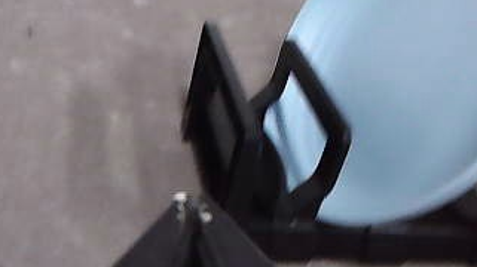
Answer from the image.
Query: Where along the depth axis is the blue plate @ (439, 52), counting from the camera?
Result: Around 365 mm
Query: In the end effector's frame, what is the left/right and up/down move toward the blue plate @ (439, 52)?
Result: 133 mm to the right / 42 mm down
